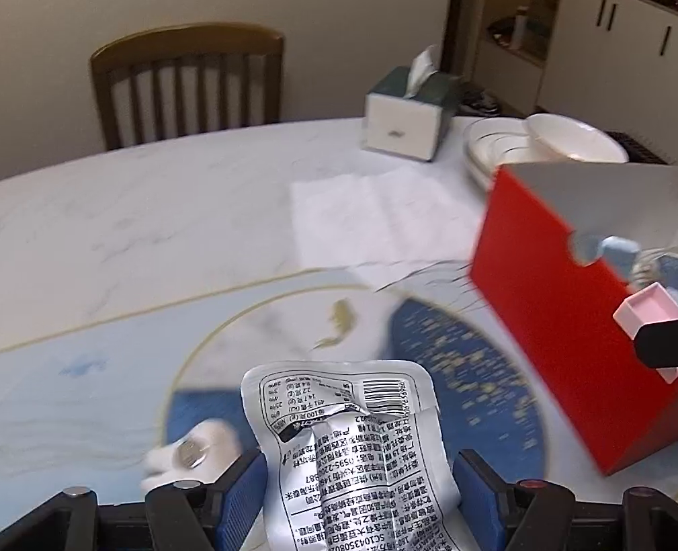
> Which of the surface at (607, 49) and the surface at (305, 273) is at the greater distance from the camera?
surface at (607, 49)
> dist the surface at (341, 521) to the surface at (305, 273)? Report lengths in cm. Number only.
29
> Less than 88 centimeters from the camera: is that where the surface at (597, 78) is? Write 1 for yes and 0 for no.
0
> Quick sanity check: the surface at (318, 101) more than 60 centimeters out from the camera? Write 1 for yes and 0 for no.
1
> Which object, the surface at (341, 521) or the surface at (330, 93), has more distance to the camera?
surface at (330, 93)
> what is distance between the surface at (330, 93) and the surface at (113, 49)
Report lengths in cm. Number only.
59
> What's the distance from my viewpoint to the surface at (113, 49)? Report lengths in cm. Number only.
97
